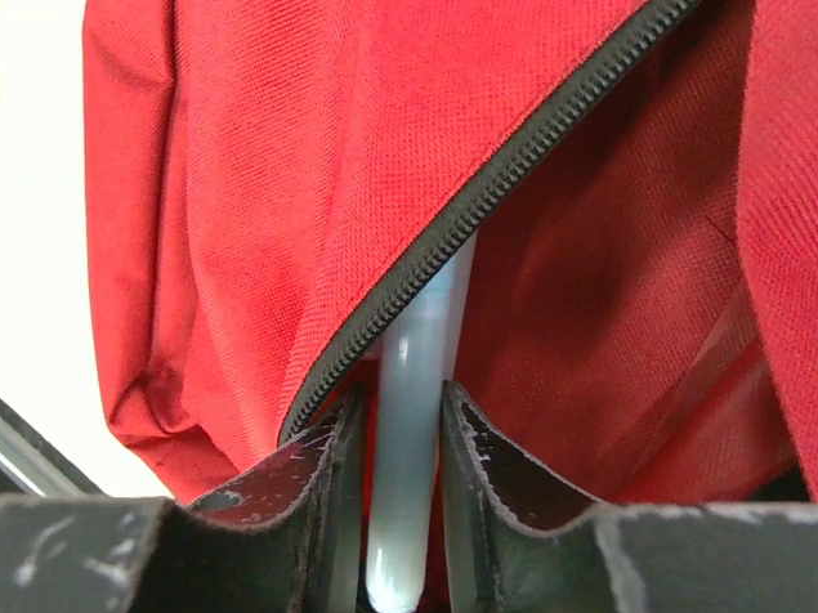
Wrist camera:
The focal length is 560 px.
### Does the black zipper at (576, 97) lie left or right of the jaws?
Confirmed: right.

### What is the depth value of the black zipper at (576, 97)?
Roughly 9 centimeters from the viewpoint.

